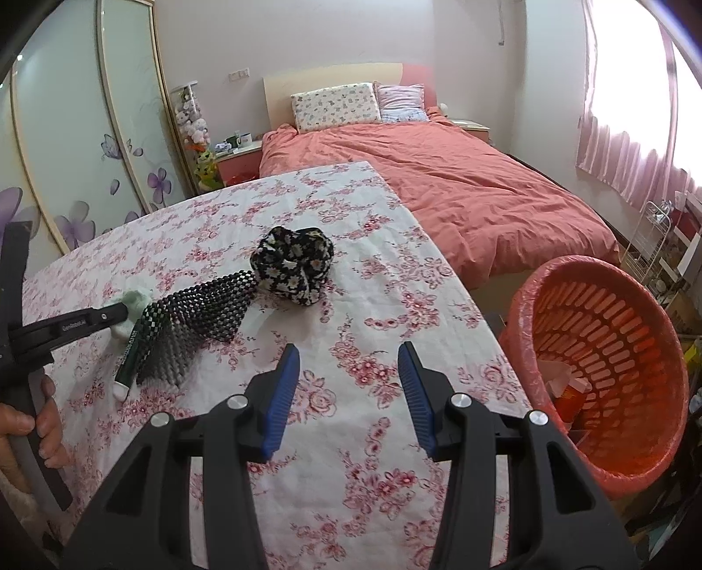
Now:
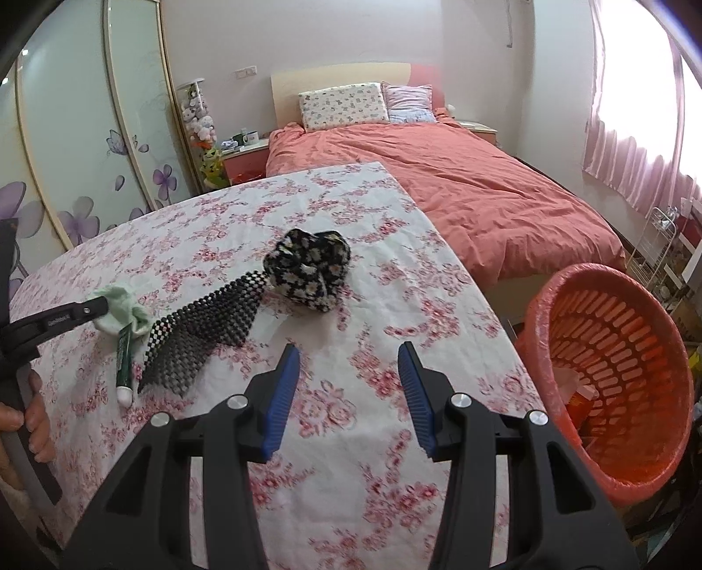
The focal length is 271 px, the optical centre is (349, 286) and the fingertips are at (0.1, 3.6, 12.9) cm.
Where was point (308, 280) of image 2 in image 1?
[290, 275]
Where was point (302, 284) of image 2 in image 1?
[284, 279]
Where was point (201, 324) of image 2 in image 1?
[192, 320]
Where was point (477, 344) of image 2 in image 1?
[457, 335]
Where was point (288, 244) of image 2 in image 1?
[271, 241]
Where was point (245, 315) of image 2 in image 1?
[235, 312]
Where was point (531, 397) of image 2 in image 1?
[512, 386]
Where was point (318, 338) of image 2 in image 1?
[301, 331]
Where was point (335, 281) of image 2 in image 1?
[317, 275]
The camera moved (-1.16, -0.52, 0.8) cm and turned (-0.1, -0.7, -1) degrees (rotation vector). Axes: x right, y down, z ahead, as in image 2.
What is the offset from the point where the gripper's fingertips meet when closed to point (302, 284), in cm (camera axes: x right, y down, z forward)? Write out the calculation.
In image 1: (284, 279)
Lens distortion: small
With the camera's turn undone = (284, 279) rotated by (0.1, 0.7, 1) degrees = (288, 277)
Shift in x = 288 - 302 = -14 px
Pixels from centre = 288 - 349 = -61 px
Depth = (focal length * move right - pixels from centre * move ahead) / shift = (271 * (-1.16) - (-61) * 0.8) / (-14) = (-314.36 - (-48.8)) / (-14) = -265.56 / (-14) = 19.0 cm
Right of the camera = (x - centre x) * depth / focal length = (302 - 349) * 19.0 / 271 = -3.3 cm
Down from the camera = (y - centre y) * depth / focal length = (284 - 286) * 19.0 / 271 = -0.1 cm
From the fingertips = (right, down, depth) - fingertips = (-3.3, -0.1, 19.0) - (0.1, 3.6, 12.9) = (-3.4, -3.7, 6.1) cm
Between the fingers? no
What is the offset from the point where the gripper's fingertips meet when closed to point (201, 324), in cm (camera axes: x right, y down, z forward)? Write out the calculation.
In image 1: (192, 320)
Lens distortion: too large to triangulate
Depth by eye ~ 20.3 cm
Right of the camera ~ -12.6 cm
Down from the camera ~ 3.2 cm
From the fingertips = (right, down, depth) - fingertips = (-12.6, 3.2, 20.3) - (0.1, 3.6, 12.9) = (-12.7, -0.4, 7.4) cm
Between the fingers? no
